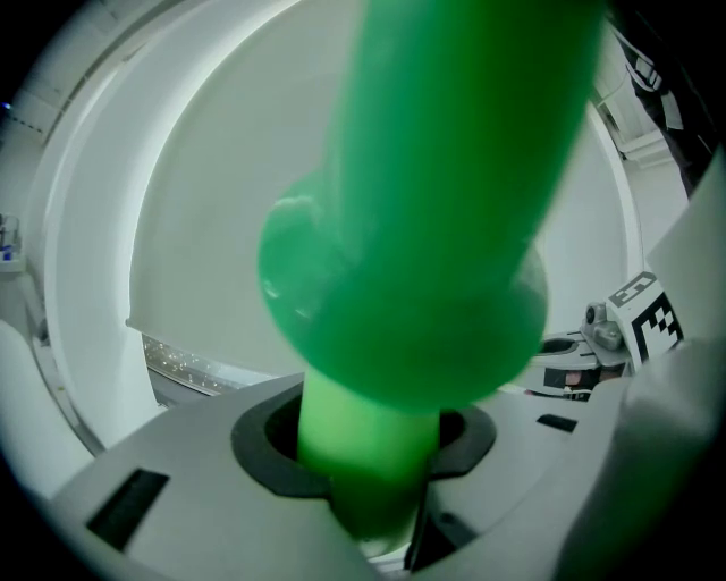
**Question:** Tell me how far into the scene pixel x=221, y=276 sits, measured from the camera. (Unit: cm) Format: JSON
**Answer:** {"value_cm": 22.2}

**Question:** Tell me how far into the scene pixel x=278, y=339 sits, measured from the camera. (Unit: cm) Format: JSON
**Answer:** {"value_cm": 23.9}

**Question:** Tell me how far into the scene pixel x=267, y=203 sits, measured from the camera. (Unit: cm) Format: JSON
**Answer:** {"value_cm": 22.1}

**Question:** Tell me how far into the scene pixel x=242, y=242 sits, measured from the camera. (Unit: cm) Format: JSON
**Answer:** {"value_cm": 22.2}

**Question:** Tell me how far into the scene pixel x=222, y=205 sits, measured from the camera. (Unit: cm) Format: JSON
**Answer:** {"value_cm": 21.3}

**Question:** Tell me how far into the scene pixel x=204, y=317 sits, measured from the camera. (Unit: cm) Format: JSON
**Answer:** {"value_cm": 22.3}

